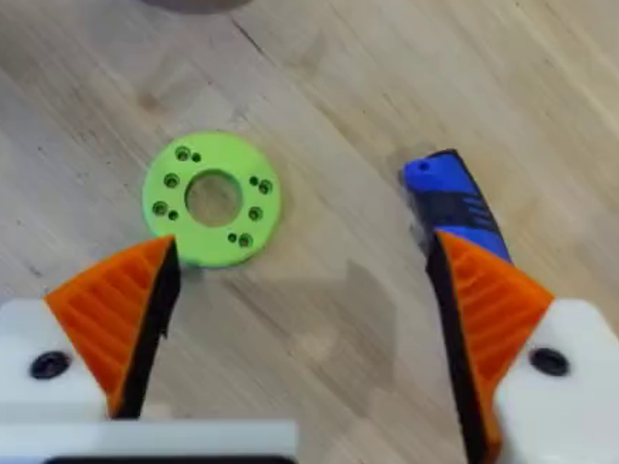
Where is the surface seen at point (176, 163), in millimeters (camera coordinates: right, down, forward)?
(-85, -44, 327)

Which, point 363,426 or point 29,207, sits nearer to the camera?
point 29,207

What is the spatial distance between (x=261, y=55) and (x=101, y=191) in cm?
14.6

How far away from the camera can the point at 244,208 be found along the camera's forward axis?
33.6 cm

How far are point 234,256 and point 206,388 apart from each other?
90 millimetres

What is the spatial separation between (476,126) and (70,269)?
1.029ft

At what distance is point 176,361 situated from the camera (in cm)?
33.7

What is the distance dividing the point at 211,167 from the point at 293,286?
0.327 feet

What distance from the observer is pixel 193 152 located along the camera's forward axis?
1.086 feet

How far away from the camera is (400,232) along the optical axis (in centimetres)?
38.5

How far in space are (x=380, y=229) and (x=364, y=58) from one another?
0.425 ft

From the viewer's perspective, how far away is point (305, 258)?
1.198 ft

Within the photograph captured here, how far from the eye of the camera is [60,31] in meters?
0.33

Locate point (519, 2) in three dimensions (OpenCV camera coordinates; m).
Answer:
(0.172, -0.190, 0.429)

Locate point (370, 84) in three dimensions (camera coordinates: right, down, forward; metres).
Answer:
(0.045, -0.111, 0.389)

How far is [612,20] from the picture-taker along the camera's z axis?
452 millimetres

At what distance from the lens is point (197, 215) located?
345 mm

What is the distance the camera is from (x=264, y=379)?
351mm

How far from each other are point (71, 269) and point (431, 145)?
0.27 meters

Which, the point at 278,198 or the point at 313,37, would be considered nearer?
the point at 278,198
